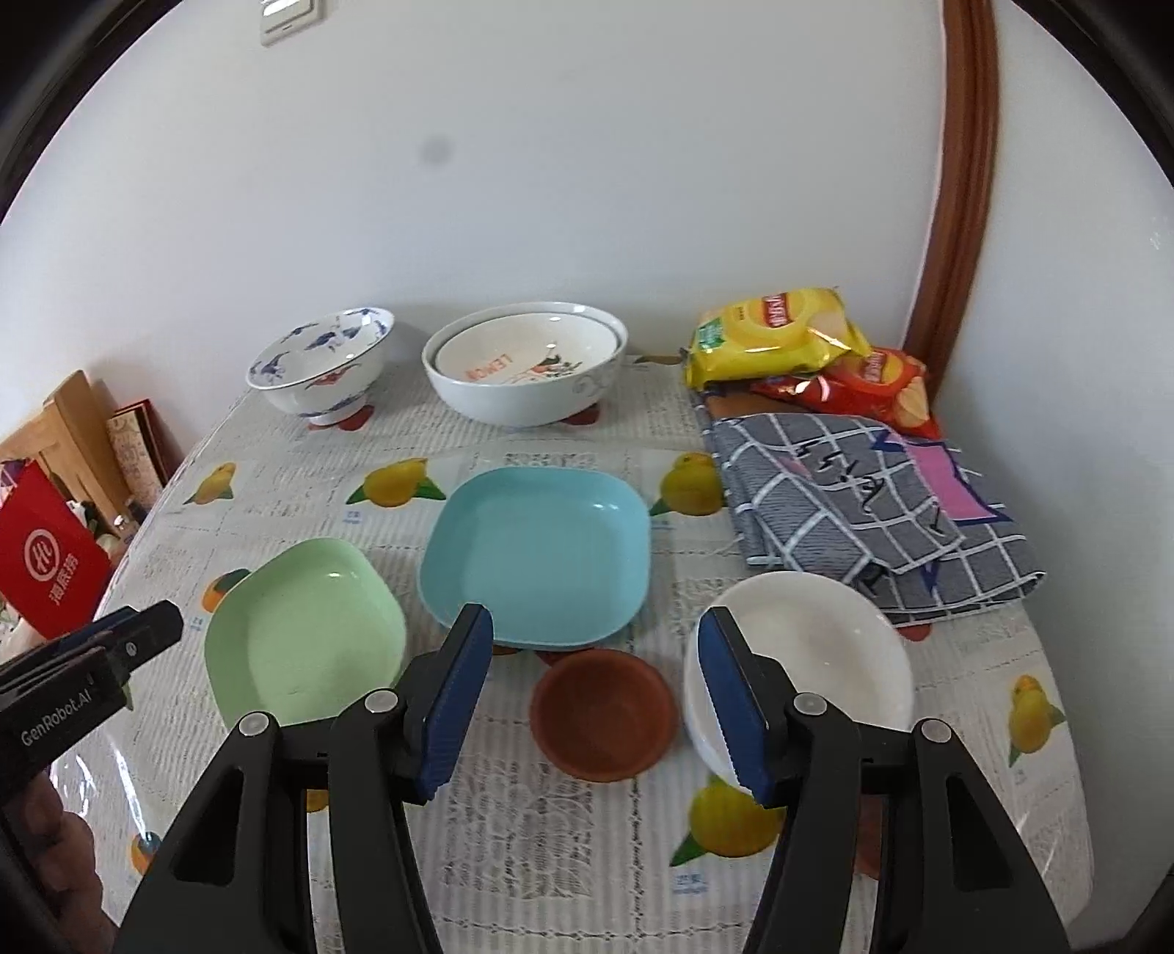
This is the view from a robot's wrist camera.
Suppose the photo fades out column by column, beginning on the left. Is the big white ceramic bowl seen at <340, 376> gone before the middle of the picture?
Yes.

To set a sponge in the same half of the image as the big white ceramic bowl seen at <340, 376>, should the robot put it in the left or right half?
Left.

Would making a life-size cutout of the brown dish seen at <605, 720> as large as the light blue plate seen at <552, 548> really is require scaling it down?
No.

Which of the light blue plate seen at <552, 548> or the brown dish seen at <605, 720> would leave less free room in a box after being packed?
The light blue plate.

